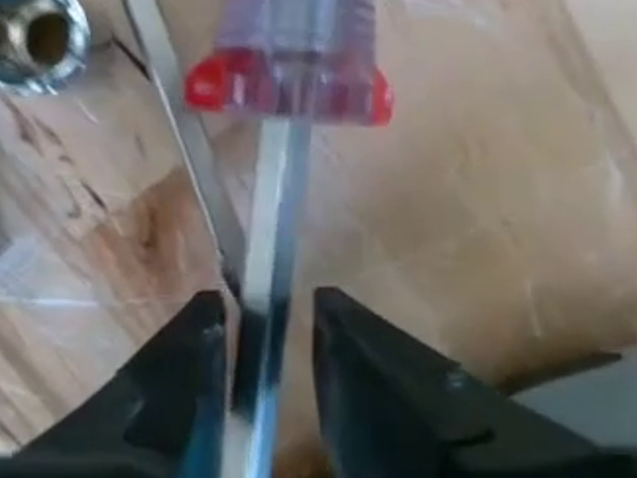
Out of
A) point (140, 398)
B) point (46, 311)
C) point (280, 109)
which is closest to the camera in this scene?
point (140, 398)

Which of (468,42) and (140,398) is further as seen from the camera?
(468,42)

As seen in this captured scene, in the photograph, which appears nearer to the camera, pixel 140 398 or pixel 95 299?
pixel 140 398

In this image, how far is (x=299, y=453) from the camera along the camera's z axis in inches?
5.16

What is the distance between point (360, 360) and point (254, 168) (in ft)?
0.14

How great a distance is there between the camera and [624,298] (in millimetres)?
135

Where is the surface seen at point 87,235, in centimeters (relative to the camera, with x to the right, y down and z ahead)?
(-4.2, -0.1, 11.2)

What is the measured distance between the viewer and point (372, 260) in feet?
0.41

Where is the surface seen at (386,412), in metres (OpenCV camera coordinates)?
(0.008, 0.021, 0.082)

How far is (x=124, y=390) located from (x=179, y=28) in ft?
0.22

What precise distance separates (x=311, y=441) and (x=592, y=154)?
7.7cm

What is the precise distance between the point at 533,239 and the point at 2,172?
0.327 feet

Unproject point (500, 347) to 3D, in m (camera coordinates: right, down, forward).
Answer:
(0.035, 0.021, 0.133)

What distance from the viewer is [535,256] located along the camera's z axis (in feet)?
0.42

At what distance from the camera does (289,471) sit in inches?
5.18

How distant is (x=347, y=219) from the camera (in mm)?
121

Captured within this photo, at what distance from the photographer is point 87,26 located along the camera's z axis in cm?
9.9

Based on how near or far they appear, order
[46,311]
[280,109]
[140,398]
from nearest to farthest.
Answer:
[140,398] → [280,109] → [46,311]

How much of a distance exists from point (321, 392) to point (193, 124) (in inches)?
2.03

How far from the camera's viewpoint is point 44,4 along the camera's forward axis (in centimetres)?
9.7

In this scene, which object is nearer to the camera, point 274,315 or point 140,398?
point 140,398

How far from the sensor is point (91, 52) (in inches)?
4.07
